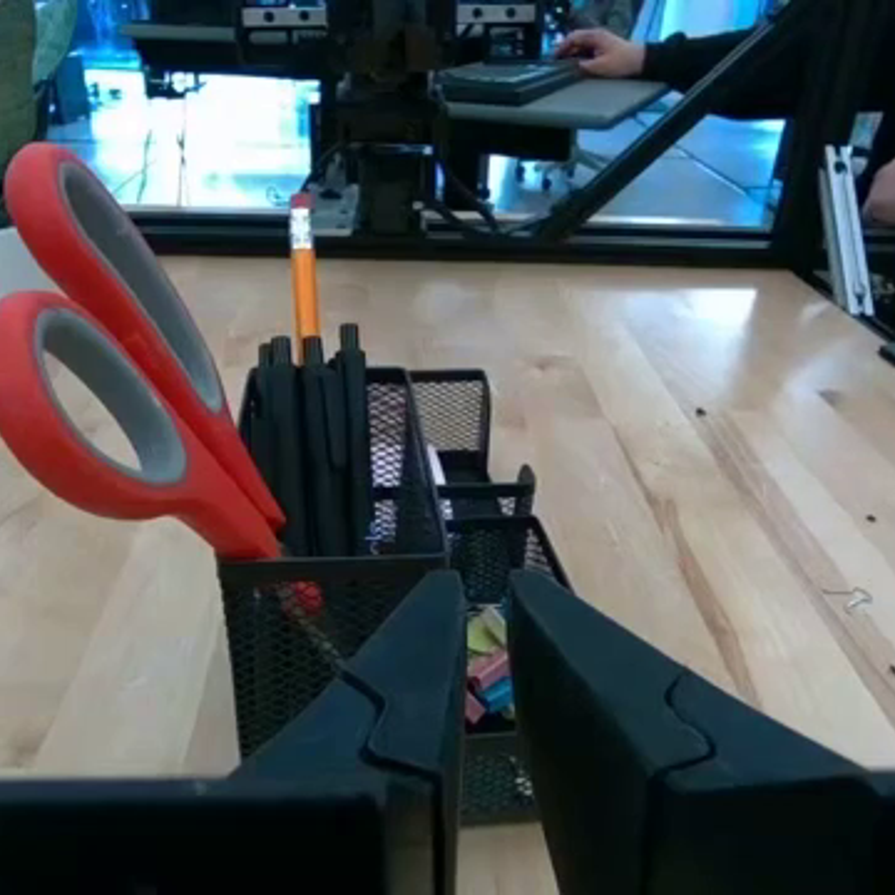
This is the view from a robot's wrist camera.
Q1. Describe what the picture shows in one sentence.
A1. A black mesh desk organizer holding red-handled scissors, black pens and an orange pencil stands on a wooden table in front of dark gripper fingers, with a person's hand on a laptop or keyboard in the background.

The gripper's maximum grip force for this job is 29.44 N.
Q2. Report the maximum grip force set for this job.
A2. The maximum grip force is 29.44 N.

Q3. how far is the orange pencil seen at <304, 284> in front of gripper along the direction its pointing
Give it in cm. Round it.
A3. Approximately 18 cm

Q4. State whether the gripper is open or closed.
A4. Partly open

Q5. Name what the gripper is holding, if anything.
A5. Nothing

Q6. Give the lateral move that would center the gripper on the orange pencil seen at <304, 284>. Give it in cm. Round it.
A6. Left by 4 cm

